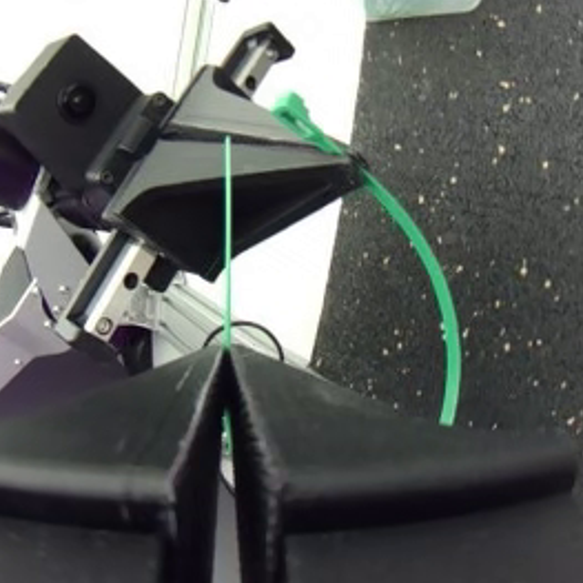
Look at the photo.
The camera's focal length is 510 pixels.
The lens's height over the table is 34 cm.
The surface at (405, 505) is 31 cm above the table.
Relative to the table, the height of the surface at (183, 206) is 27 cm.
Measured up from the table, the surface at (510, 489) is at 30 cm.
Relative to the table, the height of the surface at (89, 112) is 29 cm.
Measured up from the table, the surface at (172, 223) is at 27 cm.
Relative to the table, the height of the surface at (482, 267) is 0 cm.
